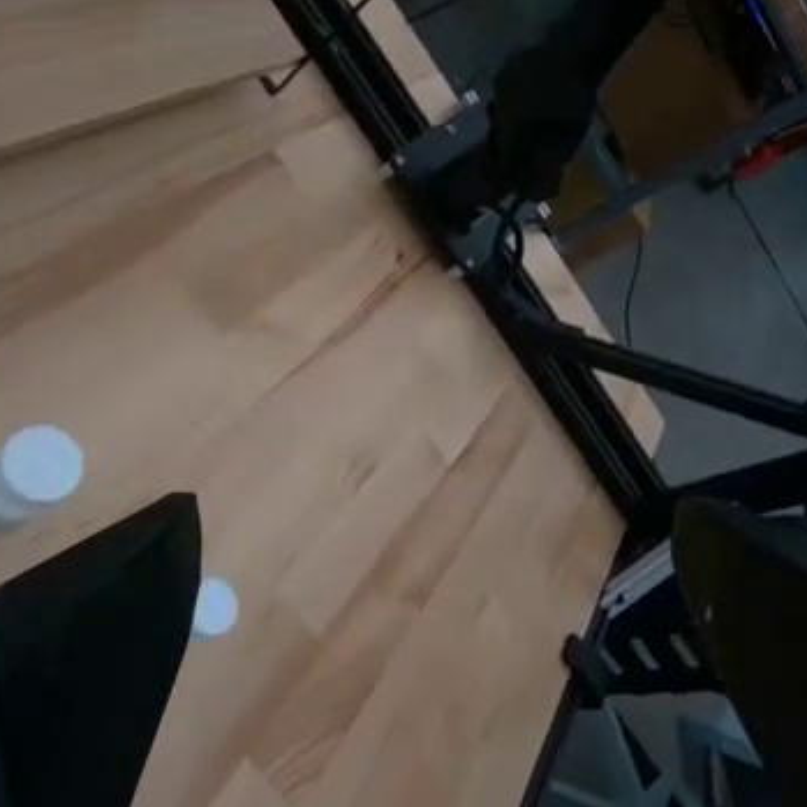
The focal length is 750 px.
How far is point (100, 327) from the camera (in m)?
0.42
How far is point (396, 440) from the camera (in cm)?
56.1
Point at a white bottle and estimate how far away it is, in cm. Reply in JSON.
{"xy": [28, 477], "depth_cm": 30.5}
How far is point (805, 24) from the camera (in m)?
1.74
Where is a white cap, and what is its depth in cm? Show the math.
Location: (218, 609)
Endpoints: (215, 579), (215, 637)
Size in the image = 637 − 579 = 58 px
True size ≈ 2.6 cm
Depth = focal length × true size / size in the image = 750 × 2.6 / 58 = 33.6 cm
